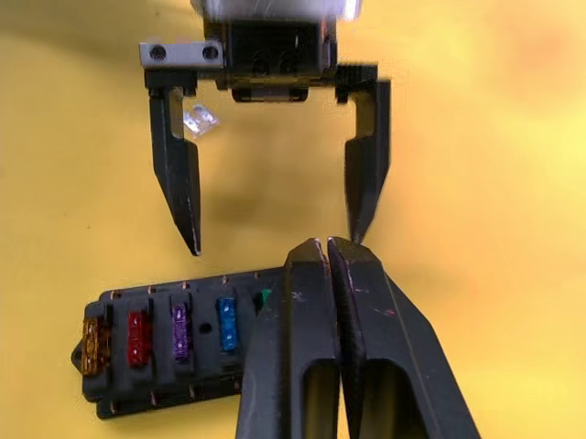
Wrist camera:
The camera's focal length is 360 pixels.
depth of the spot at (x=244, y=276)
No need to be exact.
Looks like 6 inches.
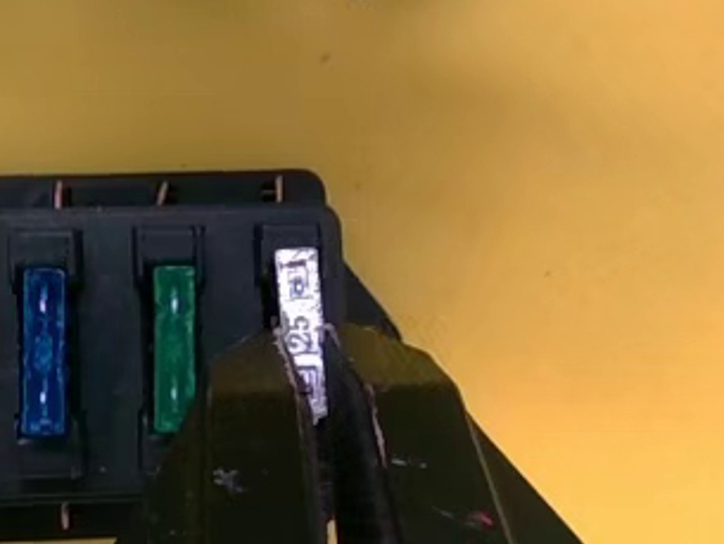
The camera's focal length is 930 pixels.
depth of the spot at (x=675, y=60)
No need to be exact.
Looks like 6 inches.
